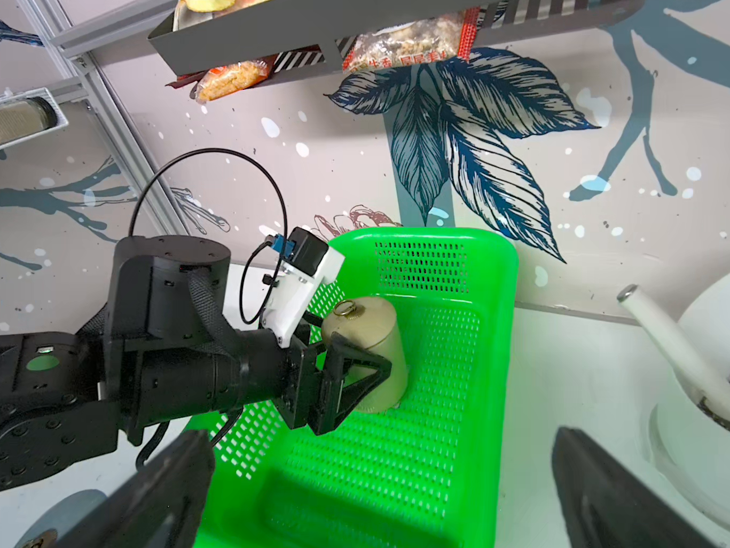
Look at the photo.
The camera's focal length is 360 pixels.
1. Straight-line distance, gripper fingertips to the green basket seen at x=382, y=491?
It's 290 mm.
